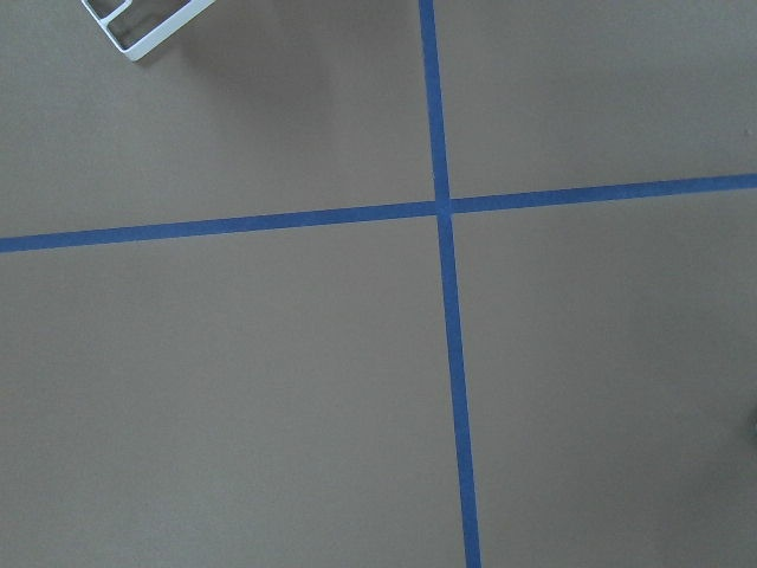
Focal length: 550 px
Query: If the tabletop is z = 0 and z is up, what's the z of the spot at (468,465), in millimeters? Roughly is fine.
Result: approximately 0 mm
